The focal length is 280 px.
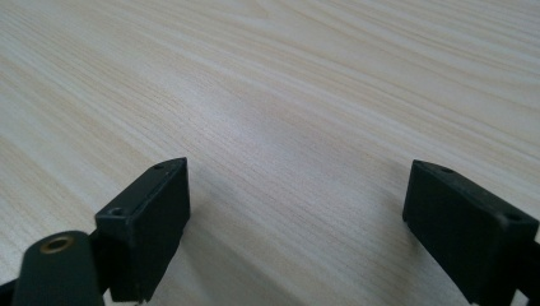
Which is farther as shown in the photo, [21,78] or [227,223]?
[21,78]

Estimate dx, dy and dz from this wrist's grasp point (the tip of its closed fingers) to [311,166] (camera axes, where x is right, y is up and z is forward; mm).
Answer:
(8, 1, 2)

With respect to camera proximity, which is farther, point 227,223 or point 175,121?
point 175,121

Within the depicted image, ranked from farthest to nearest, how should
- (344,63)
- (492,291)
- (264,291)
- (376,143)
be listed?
(344,63) > (376,143) > (264,291) > (492,291)

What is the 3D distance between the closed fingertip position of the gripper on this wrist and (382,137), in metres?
0.044

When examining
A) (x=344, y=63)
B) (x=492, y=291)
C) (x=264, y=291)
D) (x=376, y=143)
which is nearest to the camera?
(x=492, y=291)

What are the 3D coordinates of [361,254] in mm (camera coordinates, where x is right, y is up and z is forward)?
(33, -36, 98)

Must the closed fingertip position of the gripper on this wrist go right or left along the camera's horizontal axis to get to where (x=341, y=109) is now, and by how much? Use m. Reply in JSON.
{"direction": "right", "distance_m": 0.025}

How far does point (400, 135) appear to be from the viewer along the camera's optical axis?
0.121 metres

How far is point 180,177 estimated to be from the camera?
7.9cm

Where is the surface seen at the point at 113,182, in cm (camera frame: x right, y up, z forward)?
(-6.2, -1.2, 11.0)

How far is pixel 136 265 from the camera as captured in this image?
5.8cm

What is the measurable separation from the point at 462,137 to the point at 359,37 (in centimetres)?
7.3

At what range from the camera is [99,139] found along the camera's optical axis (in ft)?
0.391

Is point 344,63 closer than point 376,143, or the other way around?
point 376,143

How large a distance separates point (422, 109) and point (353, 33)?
2.25 inches

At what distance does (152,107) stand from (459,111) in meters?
0.142

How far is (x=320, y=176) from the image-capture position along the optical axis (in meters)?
0.112

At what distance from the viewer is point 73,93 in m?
0.132

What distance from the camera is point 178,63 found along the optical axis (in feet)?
0.463

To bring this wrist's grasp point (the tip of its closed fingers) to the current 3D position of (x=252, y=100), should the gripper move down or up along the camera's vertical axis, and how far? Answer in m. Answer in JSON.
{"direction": "up", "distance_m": 0.031}

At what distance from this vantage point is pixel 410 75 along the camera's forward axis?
138 mm

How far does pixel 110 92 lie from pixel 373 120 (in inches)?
4.90

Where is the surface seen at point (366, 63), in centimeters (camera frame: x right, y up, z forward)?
(5.0, 4.6, 14.2)

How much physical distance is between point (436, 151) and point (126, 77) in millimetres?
148

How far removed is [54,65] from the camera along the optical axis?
140 mm

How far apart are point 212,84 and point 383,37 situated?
0.097 metres
